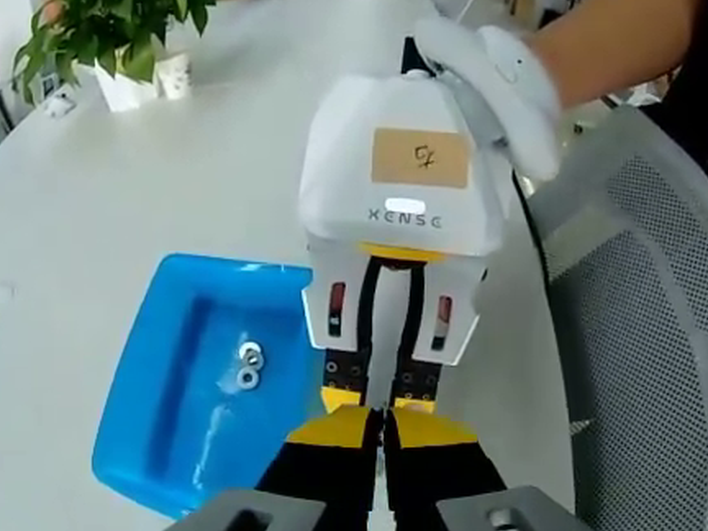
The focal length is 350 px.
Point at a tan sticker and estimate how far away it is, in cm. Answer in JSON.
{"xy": [407, 156], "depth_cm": 8.7}
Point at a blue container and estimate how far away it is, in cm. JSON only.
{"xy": [184, 435], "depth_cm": 18.3}
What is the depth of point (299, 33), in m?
0.715
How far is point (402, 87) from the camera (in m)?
0.093
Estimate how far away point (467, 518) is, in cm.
4.9
